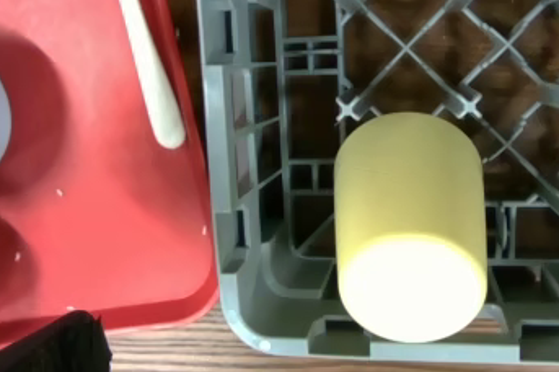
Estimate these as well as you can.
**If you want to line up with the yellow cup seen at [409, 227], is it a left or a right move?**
Right.

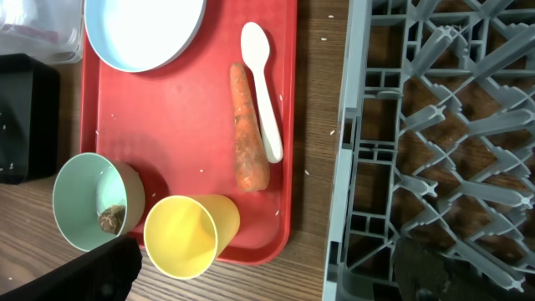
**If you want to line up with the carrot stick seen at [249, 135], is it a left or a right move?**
Left.

